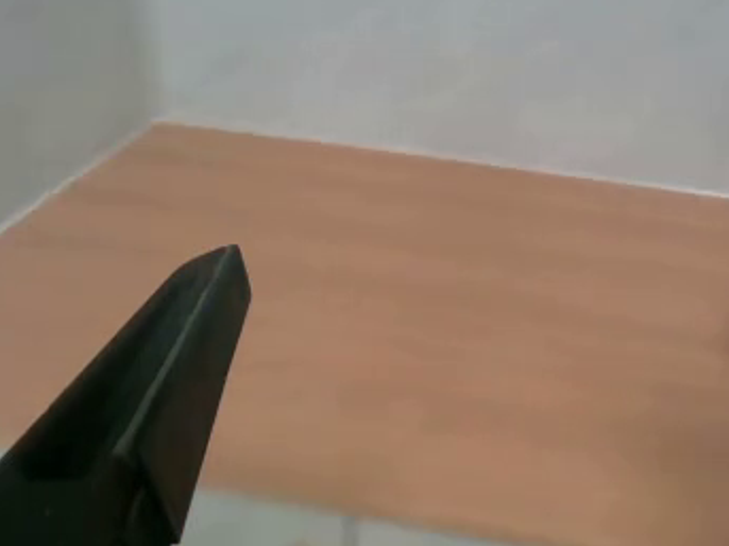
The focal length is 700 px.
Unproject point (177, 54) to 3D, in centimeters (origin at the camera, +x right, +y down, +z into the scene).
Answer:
(-26.0, -31.0, 103.3)

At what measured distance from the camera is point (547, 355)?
60.3 cm

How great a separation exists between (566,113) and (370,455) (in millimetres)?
609

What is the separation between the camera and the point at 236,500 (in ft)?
1.614

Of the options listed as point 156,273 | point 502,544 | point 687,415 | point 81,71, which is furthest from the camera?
point 81,71

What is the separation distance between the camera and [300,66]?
3.254 ft

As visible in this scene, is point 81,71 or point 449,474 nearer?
point 449,474

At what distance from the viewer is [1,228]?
2.517 ft

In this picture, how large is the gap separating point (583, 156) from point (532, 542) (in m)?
0.645

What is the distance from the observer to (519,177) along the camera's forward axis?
3.076ft

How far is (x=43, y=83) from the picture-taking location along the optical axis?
32.86 inches

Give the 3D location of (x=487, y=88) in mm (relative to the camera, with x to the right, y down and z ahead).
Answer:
(168, -251, 936)

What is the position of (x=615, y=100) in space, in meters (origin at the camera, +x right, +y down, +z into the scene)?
(0.334, -0.230, 0.897)

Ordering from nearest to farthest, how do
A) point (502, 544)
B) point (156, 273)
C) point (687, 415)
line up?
point (502, 544) < point (687, 415) < point (156, 273)

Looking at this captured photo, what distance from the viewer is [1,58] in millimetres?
775

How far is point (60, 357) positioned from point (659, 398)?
0.496 meters

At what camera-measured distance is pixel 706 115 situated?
2.871 feet

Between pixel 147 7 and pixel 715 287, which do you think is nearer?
pixel 715 287

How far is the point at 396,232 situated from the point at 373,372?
241 mm

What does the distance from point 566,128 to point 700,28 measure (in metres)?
0.208

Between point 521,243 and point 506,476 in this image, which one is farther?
point 521,243

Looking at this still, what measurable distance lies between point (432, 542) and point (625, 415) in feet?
0.624

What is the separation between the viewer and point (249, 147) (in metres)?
0.978
